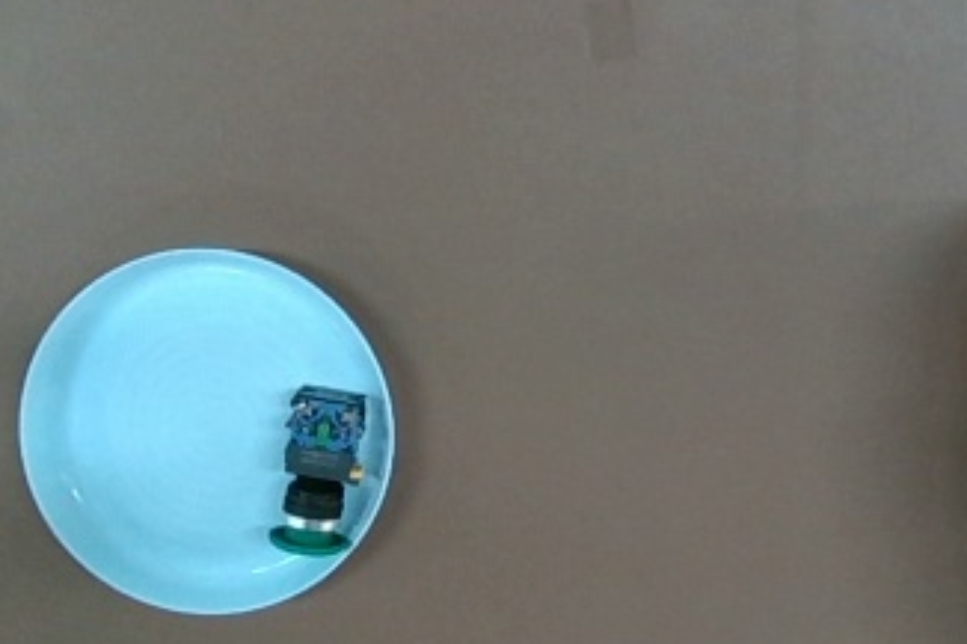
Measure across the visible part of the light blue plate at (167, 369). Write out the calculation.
Real size ≈ 18.2 cm
Edge pixels: (207, 250), (207, 612)
Apparent size = 612 - 250 = 362 px
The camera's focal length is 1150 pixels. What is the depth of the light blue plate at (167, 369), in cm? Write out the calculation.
Distance from the camera = focal length * real size / apparent size = 1150 * 18.2 / 362 = 57.8 cm
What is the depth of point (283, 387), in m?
0.577
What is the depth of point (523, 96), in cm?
56.5
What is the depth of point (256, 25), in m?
0.561
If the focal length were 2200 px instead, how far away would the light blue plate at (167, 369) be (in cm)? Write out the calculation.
Distance from the camera = focal length * real size / apparent size = 2200 * 18.2 / 362 = 110.6 cm
